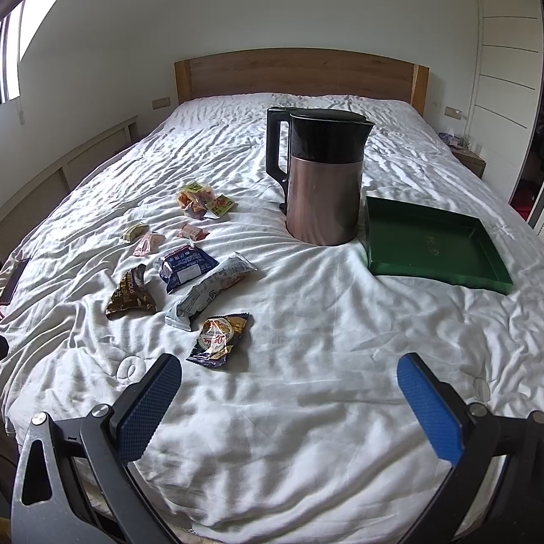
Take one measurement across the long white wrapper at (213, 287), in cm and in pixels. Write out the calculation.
Actual size ≈ 14.9 cm
Edges: (171, 326), (246, 258)
Size in pixels = √((246 - 171)² + (326 - 258)²) = 101 px
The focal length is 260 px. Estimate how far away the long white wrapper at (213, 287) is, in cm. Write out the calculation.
Distance = focal length · actual size / size in pixels = 260 · 14.9 / 101 = 38.4 cm
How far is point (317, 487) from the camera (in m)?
0.182
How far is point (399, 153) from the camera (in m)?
0.834
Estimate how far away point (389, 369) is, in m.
0.276
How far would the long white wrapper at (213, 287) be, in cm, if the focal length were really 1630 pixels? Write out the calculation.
Distance = focal length · actual size / size in pixels = 1630 · 14.9 / 101 = 240.5 cm
